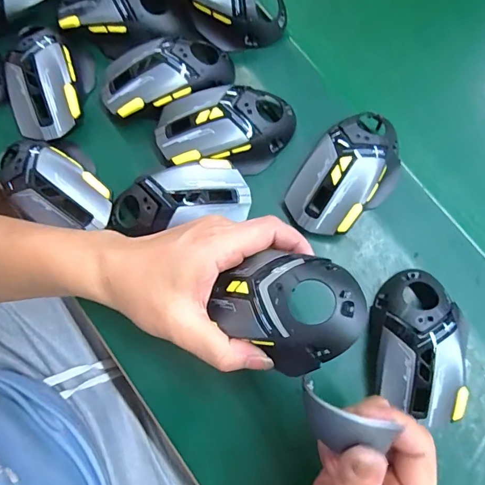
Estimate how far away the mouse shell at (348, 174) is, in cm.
33.5
